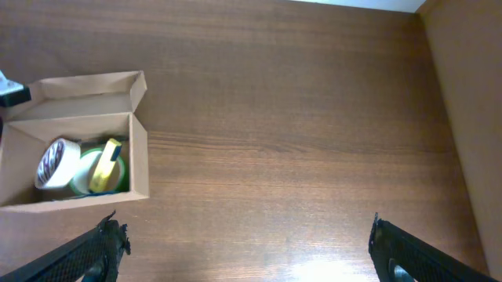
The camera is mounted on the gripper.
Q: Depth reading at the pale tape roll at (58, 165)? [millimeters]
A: 410
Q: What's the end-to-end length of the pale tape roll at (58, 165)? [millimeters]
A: 81
